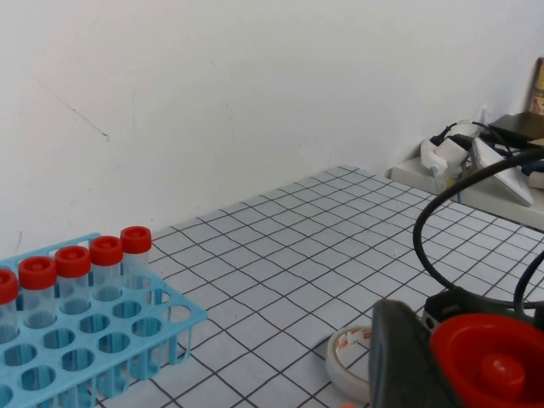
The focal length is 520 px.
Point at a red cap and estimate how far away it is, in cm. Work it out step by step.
Position in the image: (134, 237)
Edge pixels: (121, 240), (150, 240)
Apparent size = 150 − 121 = 29 px
True size ≈ 2.6 cm
Depth = focal length × true size / apparent size = 520 × 2.6 / 29 = 46.6 cm
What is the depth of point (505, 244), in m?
0.773
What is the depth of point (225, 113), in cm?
71.9
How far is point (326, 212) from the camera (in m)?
0.809
